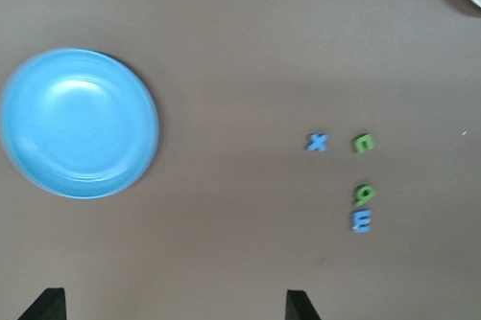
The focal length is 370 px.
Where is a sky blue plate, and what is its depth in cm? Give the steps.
Location: (77, 117)
Opposite edges: (77, 49), (77, 197)
Span in pixels = 197 - 49 = 148 px
Real span ~ 19.8 cm
Distance = focal length * real span / span in pixels = 370 * 19.8 / 148 = 49.5 cm
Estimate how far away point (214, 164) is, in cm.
53.9
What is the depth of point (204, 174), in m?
0.54
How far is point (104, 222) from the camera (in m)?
0.56
